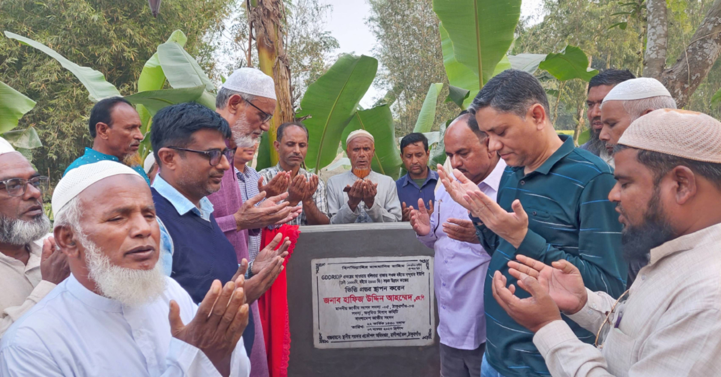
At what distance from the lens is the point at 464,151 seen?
299cm

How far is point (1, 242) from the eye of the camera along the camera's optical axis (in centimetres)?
223

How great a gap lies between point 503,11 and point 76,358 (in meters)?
4.38

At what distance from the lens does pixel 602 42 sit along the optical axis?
60.6 ft

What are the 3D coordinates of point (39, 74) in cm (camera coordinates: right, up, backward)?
(-819, 291, -1290)

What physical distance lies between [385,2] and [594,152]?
1749 cm

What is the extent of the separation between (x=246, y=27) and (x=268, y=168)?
10.3 m

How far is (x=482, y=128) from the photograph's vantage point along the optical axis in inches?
92.1

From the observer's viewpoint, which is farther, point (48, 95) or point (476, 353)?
point (48, 95)

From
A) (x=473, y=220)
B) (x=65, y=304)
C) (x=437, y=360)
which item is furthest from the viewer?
(x=437, y=360)

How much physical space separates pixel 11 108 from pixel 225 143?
4.37 m

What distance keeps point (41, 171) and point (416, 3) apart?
13.8 m

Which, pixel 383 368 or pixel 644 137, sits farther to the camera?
pixel 383 368

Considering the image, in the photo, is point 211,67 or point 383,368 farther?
point 211,67

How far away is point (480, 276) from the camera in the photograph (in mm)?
2949

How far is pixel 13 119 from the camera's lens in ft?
18.5

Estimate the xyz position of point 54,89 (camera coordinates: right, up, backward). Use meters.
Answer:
(-8.09, 2.63, -13.40)

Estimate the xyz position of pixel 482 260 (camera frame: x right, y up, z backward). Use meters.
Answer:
(0.71, -0.42, -2.94)

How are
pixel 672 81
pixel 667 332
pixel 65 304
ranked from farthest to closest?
pixel 672 81
pixel 65 304
pixel 667 332

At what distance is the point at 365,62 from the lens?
5.15 m

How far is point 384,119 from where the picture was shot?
5.83m

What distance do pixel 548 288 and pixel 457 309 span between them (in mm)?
1191

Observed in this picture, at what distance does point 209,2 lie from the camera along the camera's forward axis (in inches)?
611
